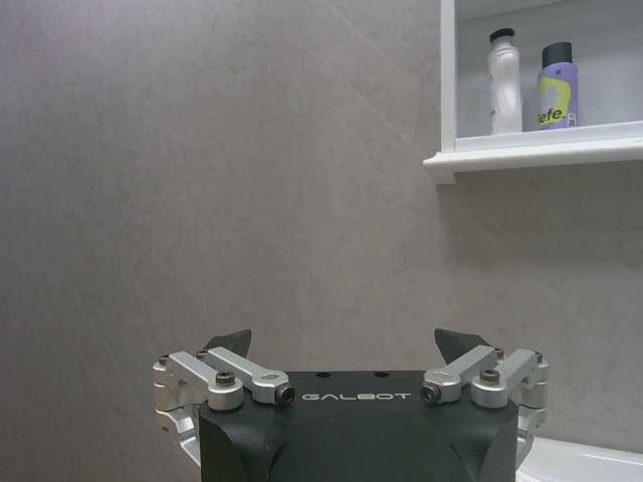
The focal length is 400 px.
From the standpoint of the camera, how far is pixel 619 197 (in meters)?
0.516

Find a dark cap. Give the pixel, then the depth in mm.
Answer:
(502, 34), 511 mm

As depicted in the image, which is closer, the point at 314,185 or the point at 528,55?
the point at 528,55

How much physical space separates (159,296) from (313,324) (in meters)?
0.354

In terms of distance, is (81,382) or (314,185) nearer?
(314,185)

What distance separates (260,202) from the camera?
72.8 cm

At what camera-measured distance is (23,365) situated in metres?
0.992

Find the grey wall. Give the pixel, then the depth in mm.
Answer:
(222,181), 761 mm

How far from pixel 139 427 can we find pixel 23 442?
1.353 ft

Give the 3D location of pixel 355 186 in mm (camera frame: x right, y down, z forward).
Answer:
(54, -100, 660)

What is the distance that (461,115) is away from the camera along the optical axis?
1.939ft

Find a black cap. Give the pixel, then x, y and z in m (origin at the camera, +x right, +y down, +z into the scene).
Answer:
[557,53], at (0.297, -0.245, 0.495)

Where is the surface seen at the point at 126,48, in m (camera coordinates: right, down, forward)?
(-0.436, -0.437, 0.862)

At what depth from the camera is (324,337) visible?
677 millimetres

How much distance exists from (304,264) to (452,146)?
317 millimetres

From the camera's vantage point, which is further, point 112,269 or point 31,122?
point 31,122

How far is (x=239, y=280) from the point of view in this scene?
2.439ft

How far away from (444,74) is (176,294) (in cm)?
63.1

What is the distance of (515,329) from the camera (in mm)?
562

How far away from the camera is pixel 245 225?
2.426 feet
